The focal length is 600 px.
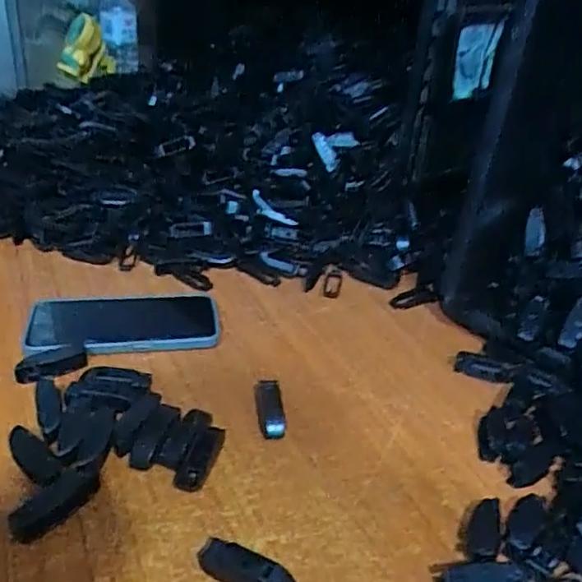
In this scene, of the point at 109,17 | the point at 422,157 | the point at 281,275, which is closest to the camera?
the point at 281,275

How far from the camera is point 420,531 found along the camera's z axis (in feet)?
1.271

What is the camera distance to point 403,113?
784 mm

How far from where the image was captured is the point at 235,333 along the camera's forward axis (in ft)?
1.836

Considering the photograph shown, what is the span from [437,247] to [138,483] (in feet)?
1.406

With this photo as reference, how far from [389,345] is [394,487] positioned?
0.551 feet

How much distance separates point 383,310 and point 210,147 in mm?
332

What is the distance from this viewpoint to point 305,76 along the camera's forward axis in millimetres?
1022

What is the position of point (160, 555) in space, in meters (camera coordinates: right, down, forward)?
(-0.077, 0.156, 0.354)

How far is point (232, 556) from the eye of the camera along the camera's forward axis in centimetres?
34.4

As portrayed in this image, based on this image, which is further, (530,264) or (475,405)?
(530,264)

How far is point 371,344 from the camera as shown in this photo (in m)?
0.560

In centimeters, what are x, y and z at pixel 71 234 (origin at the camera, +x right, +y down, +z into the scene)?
(-24.0, -6.2, 65.7)

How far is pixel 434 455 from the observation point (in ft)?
1.463

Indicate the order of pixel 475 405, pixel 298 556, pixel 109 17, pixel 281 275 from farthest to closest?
1. pixel 109 17
2. pixel 281 275
3. pixel 475 405
4. pixel 298 556

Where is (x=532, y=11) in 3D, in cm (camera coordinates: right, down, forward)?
(20.1, -23.3, 49.9)

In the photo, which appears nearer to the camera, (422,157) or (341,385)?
(341,385)

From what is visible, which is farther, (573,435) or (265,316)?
(265,316)

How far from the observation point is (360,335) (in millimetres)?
571

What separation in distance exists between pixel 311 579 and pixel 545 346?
0.299m

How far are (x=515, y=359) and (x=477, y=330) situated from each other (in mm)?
58

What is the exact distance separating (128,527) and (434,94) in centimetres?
62.3

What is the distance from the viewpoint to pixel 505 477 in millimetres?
433
